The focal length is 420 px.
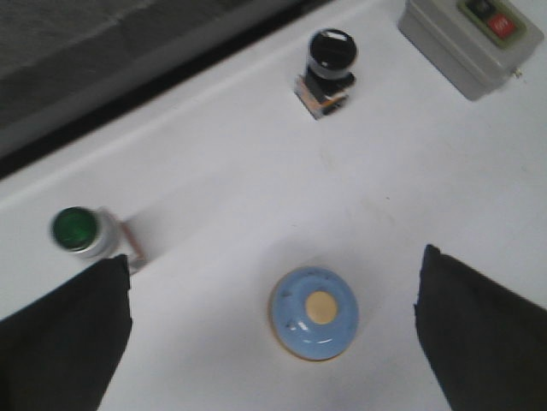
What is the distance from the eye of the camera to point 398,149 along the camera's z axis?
0.349 m

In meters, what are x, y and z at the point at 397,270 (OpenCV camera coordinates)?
(0.091, 0.062, 0.312)

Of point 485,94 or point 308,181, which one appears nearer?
point 308,181

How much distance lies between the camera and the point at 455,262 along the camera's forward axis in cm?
9.3

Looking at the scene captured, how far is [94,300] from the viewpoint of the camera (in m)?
0.085

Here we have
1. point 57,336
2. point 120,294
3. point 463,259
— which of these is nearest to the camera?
point 57,336

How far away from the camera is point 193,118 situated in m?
0.343

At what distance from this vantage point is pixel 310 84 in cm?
32.3

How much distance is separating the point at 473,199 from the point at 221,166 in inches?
7.97

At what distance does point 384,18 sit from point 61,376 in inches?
15.90

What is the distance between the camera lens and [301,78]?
33.2 centimetres

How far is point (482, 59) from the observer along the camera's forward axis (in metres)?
0.338

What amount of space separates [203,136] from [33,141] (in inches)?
4.95

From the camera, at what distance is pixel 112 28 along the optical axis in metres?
0.253

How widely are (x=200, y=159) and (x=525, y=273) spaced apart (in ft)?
0.861

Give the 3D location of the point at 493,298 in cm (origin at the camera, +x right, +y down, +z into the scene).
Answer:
(4.1, 2.1, 7.9)

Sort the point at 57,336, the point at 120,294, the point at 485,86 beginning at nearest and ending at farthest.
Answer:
the point at 57,336
the point at 120,294
the point at 485,86

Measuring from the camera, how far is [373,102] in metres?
0.364

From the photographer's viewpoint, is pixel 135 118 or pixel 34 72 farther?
pixel 135 118

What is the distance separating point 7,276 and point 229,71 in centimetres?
22.6

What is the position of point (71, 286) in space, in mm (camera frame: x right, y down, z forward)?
(-40, 20, 84)

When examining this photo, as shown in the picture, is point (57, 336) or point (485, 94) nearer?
point (57, 336)

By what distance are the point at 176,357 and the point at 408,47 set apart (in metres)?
0.325
